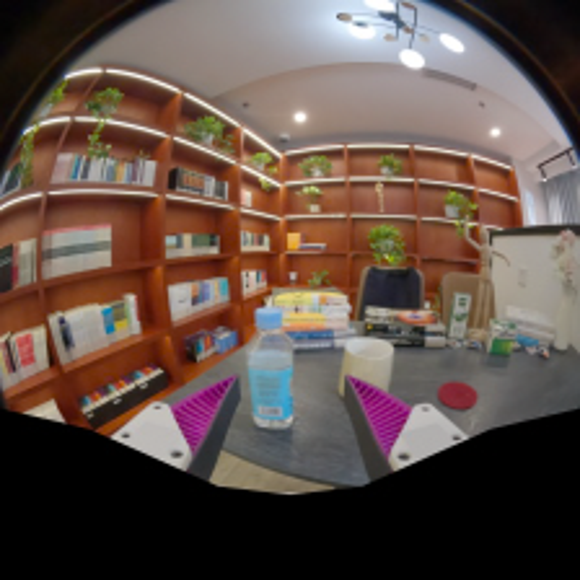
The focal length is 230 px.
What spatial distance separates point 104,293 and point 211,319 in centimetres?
119.6

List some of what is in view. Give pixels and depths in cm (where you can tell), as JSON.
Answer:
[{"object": "whiteboard", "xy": [537, 286]}, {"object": "dark office chair", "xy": [392, 288], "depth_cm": 110.5}, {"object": "clear plastic water bottle", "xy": [270, 371]}, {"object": "white cup", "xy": [368, 366], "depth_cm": 30.1}, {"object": "grey worktop", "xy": [317, 428], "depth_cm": 26.7}]

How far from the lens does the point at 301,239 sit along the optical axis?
9.069ft

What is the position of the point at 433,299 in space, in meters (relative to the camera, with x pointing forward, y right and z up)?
(2.220, 1.627, -0.118)

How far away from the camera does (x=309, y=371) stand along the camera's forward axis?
42.4 cm

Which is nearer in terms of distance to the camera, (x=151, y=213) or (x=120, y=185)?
(x=120, y=185)

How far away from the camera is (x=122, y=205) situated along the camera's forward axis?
1107 mm

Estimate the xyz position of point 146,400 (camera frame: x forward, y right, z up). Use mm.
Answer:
(1197, -1024, -785)

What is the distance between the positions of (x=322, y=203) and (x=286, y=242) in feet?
2.168

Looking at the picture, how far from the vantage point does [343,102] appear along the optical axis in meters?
1.552

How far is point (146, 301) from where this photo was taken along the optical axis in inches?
54.52

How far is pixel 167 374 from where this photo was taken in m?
1.459

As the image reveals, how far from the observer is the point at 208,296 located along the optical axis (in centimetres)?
186.7

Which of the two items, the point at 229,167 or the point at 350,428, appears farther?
the point at 229,167

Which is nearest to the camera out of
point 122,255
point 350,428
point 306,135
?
point 350,428

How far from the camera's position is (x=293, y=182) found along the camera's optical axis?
2555 mm

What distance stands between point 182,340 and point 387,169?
2.722m

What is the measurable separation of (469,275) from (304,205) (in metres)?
2.163
